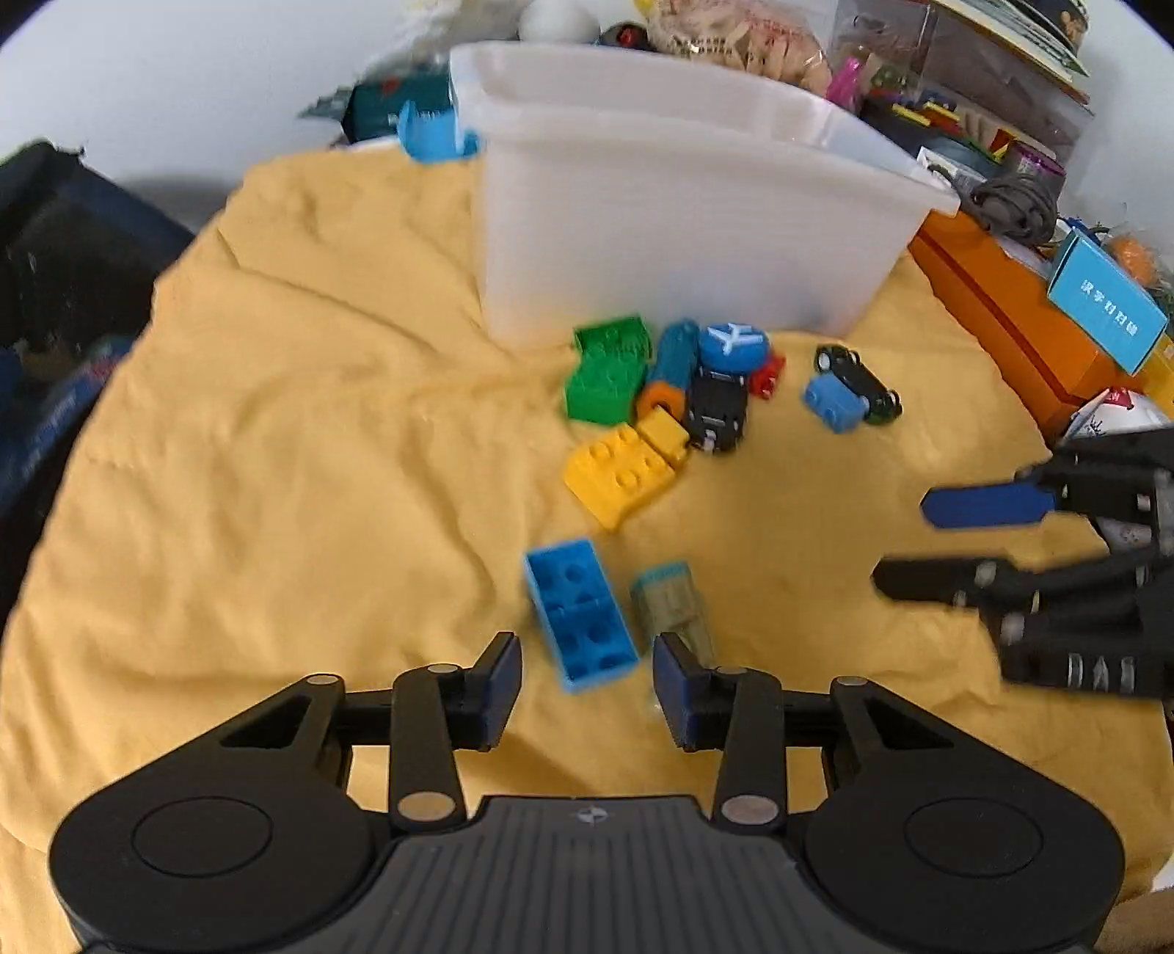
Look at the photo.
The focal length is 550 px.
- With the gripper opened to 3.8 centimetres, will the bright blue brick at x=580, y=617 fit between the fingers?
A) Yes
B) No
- A)
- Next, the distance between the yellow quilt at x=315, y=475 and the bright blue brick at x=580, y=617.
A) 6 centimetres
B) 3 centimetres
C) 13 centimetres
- C)
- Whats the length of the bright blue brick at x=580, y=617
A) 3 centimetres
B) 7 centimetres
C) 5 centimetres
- C)
